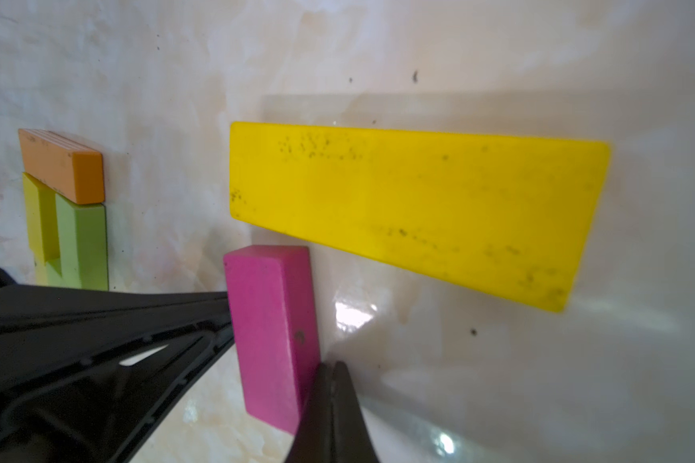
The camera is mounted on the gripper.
the long yellow bar at (414, 212) actual length (millimeters): 92
Distance (the magenta block at (270, 331), the long yellow bar at (414, 212)) (millimeters): 60
the orange block at (61, 166) distance from viewpoint (millimeters): 159
the long yellow bar at (414, 212) distance from lens (millimeters): 62
the magenta block at (270, 331) distance to camera (millimeters): 89
